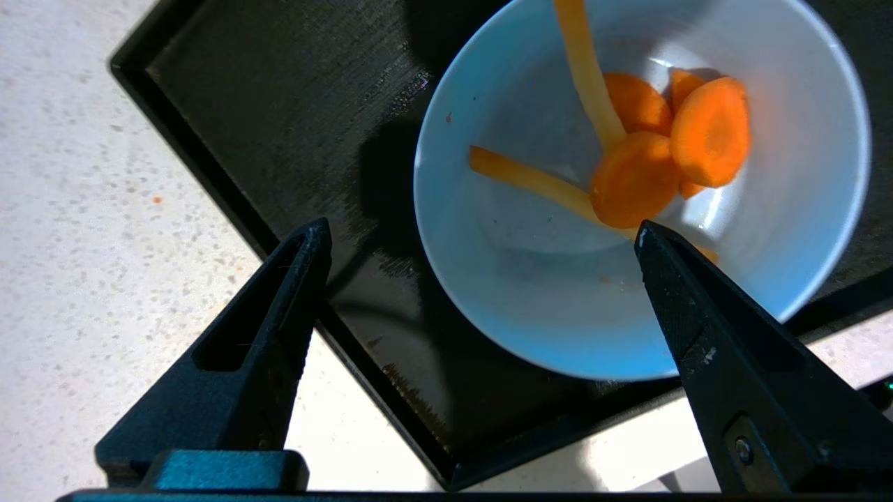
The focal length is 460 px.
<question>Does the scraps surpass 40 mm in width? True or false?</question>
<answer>False</answer>
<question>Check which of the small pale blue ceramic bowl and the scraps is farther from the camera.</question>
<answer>The small pale blue ceramic bowl</answer>
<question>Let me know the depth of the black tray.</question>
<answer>Roughly 176 mm</answer>
